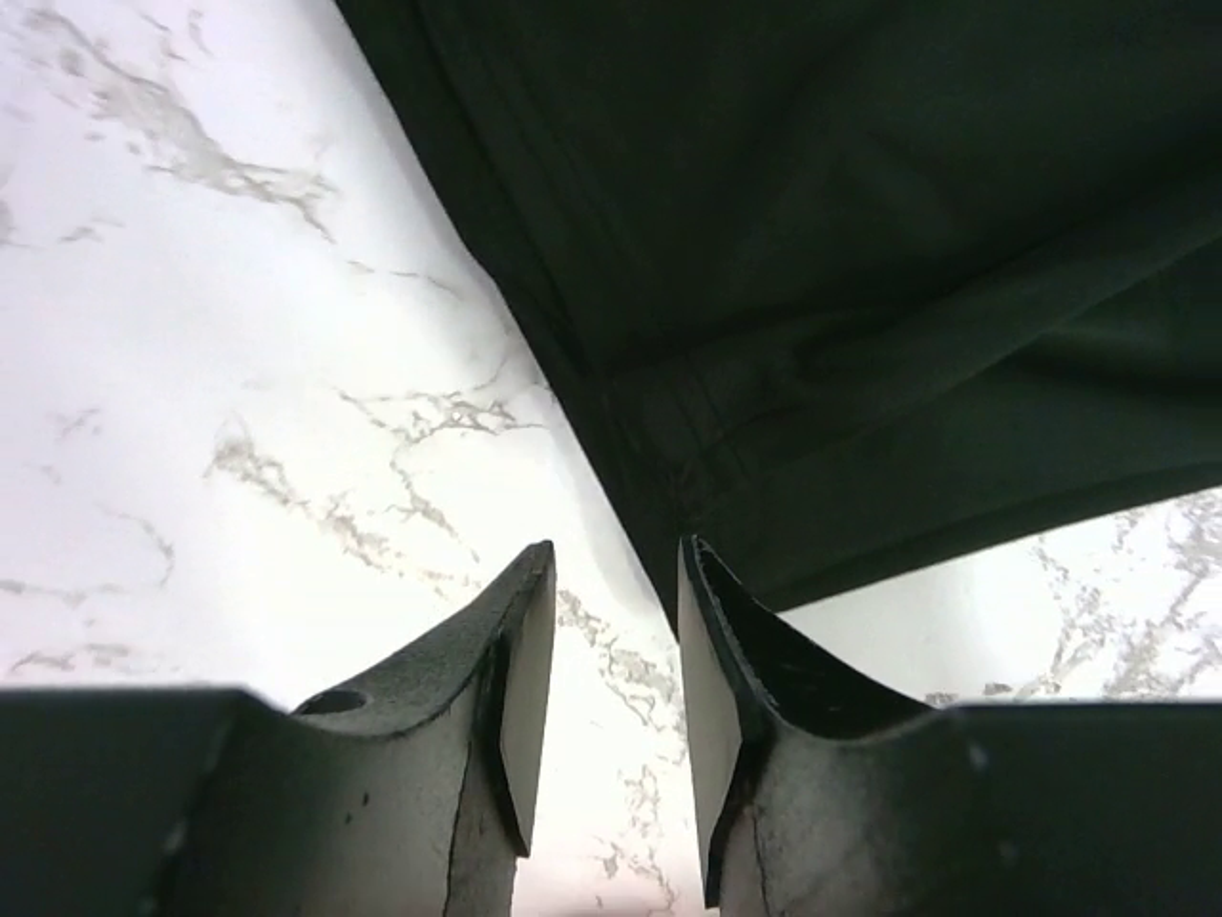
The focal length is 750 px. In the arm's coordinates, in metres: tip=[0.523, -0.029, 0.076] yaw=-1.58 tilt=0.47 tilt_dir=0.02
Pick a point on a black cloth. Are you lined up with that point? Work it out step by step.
Black cloth: at (860, 272)
Spot straight below the gripper: (617, 452)
Gap right in the picture ≈ 0.058 m
Gap up in the picture ≈ 0.047 m
Picture right, in the arm's axes = (cos(yaw), sin(yaw)) = (cos(-1.58), sin(-1.58)) = (-0.009, -1.000)
Picture up, in the arm's axes = (-sin(yaw), cos(yaw)) = (1.000, -0.009)
Move = gap right * picture right + gap up * picture up = 0.058 * (-0.009, -1.000) + 0.047 * (1.000, -0.009) = (0.046, -0.058) m
Goal = tip + move = (0.523, -0.029) + (0.046, -0.058) = (0.569, -0.087) m
Distance to move = sqrt(0.046^2 + (-0.058)^2) = 0.074 m
Lined up (within 0.02 m)? 0.074 >= 0.02, so no
